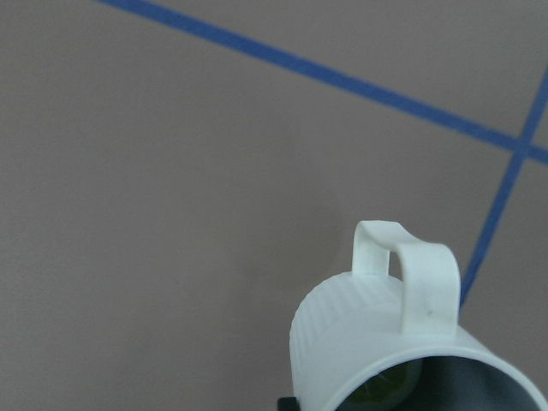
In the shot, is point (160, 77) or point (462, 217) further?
point (462, 217)

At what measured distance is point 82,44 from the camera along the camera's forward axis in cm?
24.6

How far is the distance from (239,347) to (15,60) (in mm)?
234

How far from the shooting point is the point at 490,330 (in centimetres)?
29.1

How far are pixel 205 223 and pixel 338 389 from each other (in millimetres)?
166

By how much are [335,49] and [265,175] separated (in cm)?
9.3

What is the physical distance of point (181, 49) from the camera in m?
0.25

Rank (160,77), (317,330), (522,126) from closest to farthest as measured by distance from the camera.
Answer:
1. (317,330)
2. (160,77)
3. (522,126)

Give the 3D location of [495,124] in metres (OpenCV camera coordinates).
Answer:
(0.151, -0.057, 0.271)

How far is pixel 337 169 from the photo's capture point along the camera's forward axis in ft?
0.88

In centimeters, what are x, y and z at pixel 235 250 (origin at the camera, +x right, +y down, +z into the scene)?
(-2.7, 2.9, 26.9)

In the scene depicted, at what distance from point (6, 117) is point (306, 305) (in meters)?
0.22

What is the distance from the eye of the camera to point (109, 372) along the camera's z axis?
10.84 inches

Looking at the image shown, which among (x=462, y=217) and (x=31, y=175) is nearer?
(x=31, y=175)

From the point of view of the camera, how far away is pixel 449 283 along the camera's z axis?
130 millimetres

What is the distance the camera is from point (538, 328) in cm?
29.3

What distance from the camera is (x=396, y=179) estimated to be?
0.890 ft

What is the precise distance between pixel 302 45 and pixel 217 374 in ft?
0.75

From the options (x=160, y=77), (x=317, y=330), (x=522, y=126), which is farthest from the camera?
(x=522, y=126)

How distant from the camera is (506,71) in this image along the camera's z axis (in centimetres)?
26.6

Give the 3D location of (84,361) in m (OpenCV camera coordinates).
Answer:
(-0.131, 0.106, 0.273)

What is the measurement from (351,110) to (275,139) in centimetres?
5.4
